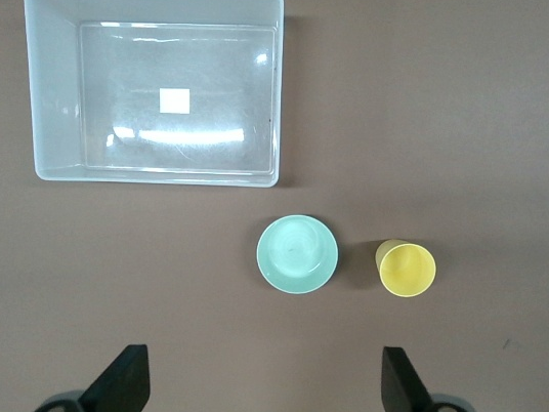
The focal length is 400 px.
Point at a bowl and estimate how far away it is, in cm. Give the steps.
Location: (298, 254)
Endpoints: (256, 254), (338, 254)
Size in pixels = 338 - 256 = 82 px
True size ≈ 12.4 cm
Distance from the camera = focal length * true size / size in pixels = 400 * 12.4 / 82 = 60.5 cm
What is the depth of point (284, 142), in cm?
60.2
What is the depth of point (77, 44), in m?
0.58
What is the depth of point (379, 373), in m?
0.66
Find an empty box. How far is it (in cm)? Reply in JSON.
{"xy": [53, 92], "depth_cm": 54.1}
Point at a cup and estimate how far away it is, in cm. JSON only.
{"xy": [407, 266], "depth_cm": 60.6}
